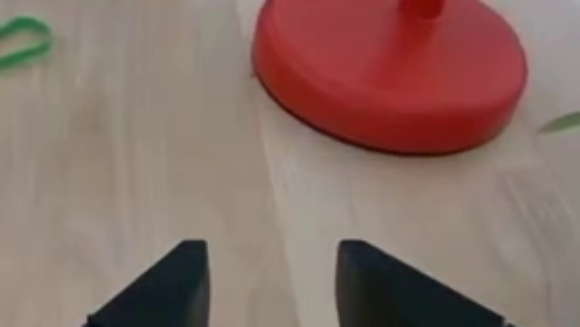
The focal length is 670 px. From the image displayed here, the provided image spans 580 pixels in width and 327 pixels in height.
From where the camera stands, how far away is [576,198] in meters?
0.332

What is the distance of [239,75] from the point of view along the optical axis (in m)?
0.359

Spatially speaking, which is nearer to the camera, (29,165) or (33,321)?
(33,321)

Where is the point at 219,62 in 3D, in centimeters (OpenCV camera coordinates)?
(-4.0, -5.5, 36.4)

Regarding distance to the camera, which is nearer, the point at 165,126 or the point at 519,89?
the point at 165,126

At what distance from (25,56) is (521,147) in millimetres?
260

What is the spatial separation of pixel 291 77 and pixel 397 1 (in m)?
0.090

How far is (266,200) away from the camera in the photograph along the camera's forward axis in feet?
0.975

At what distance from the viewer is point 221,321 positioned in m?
0.249

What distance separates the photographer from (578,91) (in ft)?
1.299

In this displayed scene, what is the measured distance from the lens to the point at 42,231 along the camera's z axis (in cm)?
26.3

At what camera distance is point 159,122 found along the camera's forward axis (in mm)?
322

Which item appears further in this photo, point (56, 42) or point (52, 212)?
point (56, 42)

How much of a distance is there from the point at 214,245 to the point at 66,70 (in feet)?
0.446

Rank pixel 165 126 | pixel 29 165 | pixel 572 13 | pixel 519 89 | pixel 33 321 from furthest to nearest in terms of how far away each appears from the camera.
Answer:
pixel 572 13 → pixel 519 89 → pixel 165 126 → pixel 29 165 → pixel 33 321

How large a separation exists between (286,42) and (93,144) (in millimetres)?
112

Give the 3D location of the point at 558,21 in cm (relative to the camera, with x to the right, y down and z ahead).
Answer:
(17.1, -9.2, 45.1)

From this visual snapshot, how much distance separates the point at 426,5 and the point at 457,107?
0.071 meters

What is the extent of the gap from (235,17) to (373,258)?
12.53 inches

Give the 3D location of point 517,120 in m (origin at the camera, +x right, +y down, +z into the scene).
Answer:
(0.118, -0.023, 0.368)

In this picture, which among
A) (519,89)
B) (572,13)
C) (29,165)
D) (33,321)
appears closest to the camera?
(33,321)

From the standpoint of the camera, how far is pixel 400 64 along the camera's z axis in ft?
1.117

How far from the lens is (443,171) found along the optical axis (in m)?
0.329
